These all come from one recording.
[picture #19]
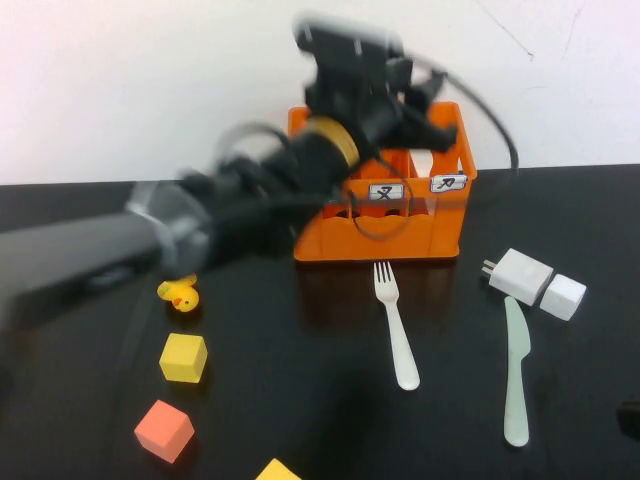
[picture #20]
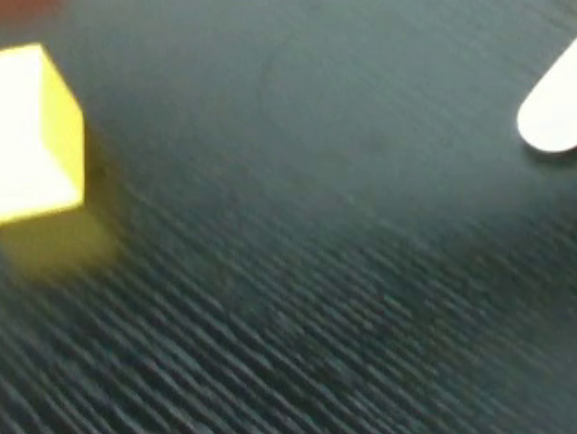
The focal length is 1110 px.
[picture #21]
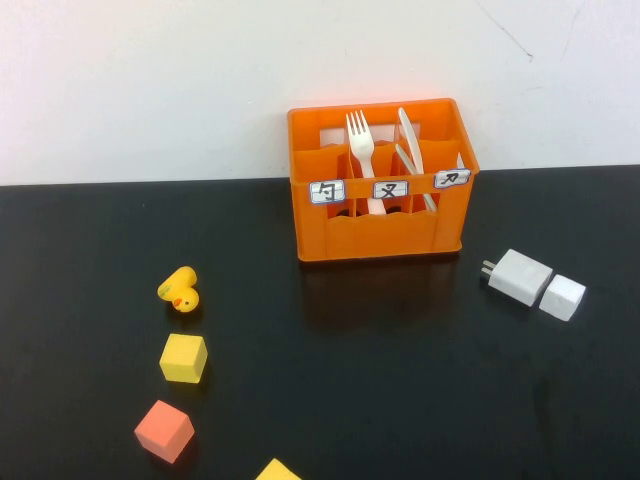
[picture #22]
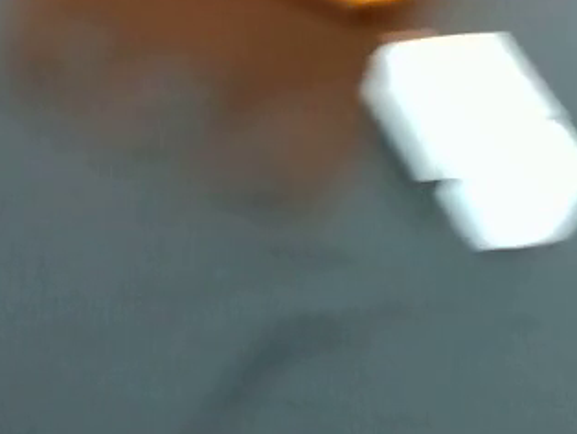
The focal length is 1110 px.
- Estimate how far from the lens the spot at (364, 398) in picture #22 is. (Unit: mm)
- 355 mm
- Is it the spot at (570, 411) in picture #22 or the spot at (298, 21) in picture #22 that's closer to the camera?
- the spot at (570, 411) in picture #22
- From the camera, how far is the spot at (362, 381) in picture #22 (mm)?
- 360 mm
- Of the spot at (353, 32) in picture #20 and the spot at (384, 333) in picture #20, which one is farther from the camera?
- the spot at (353, 32) in picture #20
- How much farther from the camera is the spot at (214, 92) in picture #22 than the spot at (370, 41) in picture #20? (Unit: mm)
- 70 mm
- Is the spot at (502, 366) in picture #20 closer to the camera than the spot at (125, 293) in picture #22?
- yes
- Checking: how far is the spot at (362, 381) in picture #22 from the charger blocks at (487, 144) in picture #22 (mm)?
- 103 mm
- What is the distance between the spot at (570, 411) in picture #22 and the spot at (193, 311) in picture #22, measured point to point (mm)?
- 131 mm
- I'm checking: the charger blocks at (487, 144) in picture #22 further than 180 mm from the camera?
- yes
